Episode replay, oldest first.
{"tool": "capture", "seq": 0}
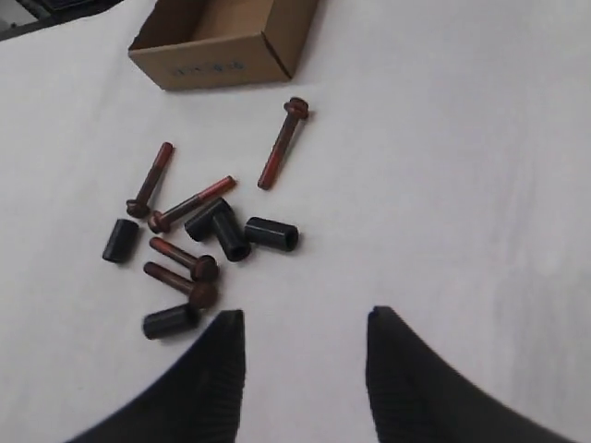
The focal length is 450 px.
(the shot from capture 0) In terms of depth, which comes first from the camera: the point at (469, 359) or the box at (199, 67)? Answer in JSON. {"estimate": "point at (469, 359)"}
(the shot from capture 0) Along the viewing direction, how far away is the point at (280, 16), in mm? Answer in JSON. {"estimate_mm": 336}
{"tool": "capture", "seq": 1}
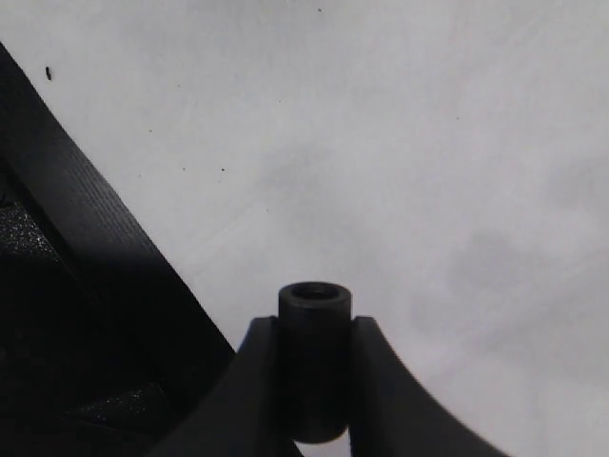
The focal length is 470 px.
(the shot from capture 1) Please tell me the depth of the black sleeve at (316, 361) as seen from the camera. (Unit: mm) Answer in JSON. {"estimate_mm": 105}
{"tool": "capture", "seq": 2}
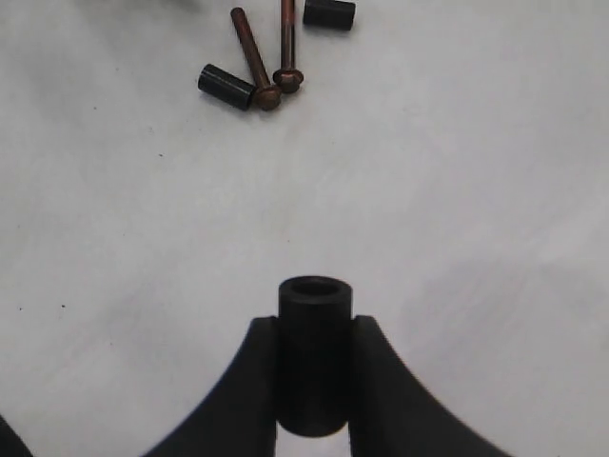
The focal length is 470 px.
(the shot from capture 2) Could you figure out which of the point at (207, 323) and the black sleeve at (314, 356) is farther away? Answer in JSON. {"estimate": "point at (207, 323)"}
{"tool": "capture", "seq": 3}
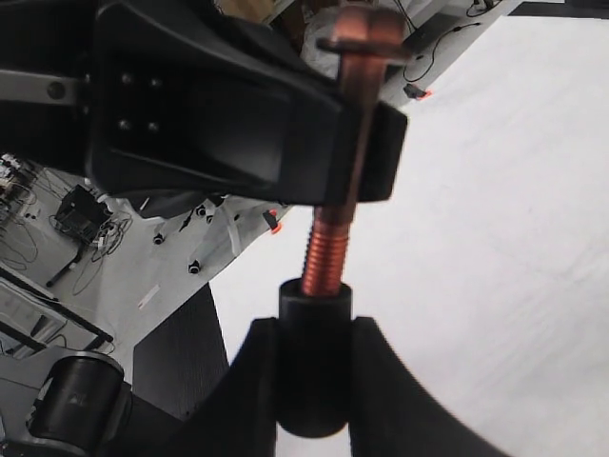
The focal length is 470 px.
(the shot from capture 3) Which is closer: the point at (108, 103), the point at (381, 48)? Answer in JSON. {"estimate": "point at (381, 48)"}
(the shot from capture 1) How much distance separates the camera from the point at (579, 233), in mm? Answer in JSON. {"estimate_mm": 261}
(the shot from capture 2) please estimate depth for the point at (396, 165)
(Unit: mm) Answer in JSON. {"estimate_mm": 317}
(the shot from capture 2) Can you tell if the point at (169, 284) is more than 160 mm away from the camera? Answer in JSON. {"estimate": true}
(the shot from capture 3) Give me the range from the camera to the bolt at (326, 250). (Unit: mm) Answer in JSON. {"estimate_mm": 104}
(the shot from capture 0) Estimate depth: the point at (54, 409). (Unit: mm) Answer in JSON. {"estimate_mm": 302}
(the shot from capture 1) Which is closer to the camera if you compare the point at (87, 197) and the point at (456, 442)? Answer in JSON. {"estimate": "point at (456, 442)"}
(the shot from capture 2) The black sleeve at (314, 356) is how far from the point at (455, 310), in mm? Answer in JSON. {"estimate_mm": 225}
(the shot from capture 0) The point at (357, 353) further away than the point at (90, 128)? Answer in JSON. {"estimate": false}
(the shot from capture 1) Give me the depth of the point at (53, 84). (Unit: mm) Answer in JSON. {"estimate_mm": 280}
